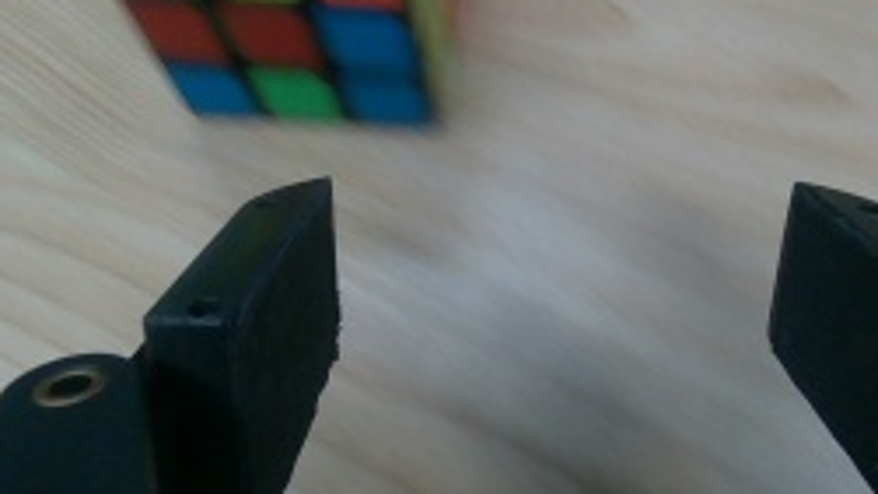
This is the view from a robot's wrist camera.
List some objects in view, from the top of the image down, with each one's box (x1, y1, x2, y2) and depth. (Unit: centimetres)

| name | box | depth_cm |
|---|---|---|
| blue object | [315, 7, 420, 77] | 13.8 |
| blue object | [168, 63, 259, 116] | 15.6 |
| blue object | [343, 77, 434, 126] | 15.3 |

